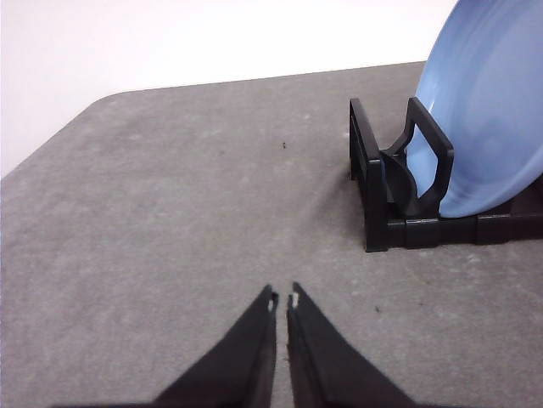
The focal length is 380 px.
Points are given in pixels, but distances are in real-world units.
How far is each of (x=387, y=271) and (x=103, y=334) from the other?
20.0cm

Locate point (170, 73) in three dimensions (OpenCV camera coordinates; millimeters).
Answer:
(-200, -233, 693)

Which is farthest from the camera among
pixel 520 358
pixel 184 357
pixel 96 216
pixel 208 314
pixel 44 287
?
pixel 96 216

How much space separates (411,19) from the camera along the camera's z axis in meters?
0.640

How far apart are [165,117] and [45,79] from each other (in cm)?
28.0

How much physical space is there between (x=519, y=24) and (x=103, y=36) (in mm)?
629

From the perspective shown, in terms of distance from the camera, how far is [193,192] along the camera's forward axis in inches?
15.63

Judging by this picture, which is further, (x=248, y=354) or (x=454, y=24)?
(x=454, y=24)

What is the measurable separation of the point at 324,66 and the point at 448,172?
1.560 feet

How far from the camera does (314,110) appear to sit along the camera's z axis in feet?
1.782

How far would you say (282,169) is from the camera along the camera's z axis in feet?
1.362

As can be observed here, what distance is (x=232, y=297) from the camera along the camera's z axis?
0.274 m

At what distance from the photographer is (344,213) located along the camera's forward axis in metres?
0.339

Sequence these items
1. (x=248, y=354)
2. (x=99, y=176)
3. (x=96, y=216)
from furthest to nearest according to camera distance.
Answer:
(x=99, y=176) > (x=96, y=216) > (x=248, y=354)

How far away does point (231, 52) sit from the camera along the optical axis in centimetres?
67.5

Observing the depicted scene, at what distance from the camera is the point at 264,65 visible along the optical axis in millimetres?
686

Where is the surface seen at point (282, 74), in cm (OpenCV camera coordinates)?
(-0.1, -23.2, 69.4)

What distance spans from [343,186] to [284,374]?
0.198 m

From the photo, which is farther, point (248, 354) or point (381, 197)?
point (381, 197)

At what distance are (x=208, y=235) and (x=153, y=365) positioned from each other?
0.122 metres

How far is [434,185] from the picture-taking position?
0.281 m

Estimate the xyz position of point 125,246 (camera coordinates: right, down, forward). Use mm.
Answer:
(-136, 37, 337)

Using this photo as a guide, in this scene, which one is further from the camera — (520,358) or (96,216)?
(96,216)
